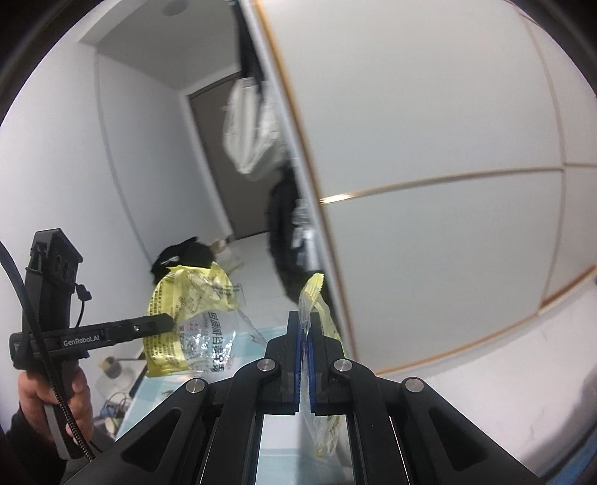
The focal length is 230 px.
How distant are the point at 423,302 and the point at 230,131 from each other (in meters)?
0.700

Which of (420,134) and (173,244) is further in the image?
(173,244)

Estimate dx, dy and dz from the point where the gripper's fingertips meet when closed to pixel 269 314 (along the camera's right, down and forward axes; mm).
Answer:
(-205, 287, 1173)

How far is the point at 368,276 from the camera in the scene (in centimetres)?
48.2

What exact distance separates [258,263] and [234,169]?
125.2cm

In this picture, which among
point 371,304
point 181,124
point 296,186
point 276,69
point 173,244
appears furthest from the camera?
point 181,124

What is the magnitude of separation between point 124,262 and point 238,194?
5.573ft

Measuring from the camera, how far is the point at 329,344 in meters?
0.095

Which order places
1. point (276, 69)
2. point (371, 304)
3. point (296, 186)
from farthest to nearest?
point (296, 186), point (371, 304), point (276, 69)

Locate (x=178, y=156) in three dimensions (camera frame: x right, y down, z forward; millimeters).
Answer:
(-1296, -1057, 1942)

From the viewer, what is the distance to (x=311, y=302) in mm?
128

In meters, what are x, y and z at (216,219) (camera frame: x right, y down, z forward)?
(-1.062, -0.472, 2.605)

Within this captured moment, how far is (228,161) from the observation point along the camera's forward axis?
242.6 cm

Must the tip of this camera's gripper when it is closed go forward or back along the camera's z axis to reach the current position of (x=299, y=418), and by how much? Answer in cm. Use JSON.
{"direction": "forward", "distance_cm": 17.9}

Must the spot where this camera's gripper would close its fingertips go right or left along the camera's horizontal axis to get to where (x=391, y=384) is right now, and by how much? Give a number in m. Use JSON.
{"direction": "right", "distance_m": 0.031}

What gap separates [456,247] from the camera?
438 millimetres

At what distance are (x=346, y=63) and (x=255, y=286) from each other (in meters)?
1.524

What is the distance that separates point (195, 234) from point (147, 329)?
2.166 m

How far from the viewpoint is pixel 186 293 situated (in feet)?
0.668

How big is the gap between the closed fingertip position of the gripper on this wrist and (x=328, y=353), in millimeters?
41

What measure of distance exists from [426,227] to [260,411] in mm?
461

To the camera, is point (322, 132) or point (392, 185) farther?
point (392, 185)

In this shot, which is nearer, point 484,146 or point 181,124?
point 484,146

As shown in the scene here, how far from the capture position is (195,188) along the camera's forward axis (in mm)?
2222

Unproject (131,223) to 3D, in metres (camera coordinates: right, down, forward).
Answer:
(-1.209, -0.251, 1.266)

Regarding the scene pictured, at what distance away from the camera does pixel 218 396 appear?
0.217 feet

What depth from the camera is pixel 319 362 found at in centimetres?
8.4
